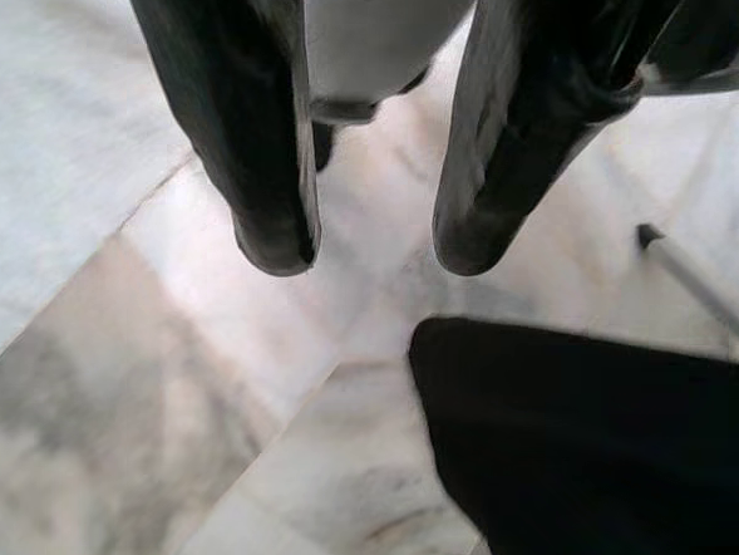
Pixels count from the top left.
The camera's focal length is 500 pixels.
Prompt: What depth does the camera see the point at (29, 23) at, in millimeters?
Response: 529

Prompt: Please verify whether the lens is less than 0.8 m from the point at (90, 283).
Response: Yes.

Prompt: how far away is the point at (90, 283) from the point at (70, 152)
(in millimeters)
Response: 145

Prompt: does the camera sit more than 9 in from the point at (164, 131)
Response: Yes.

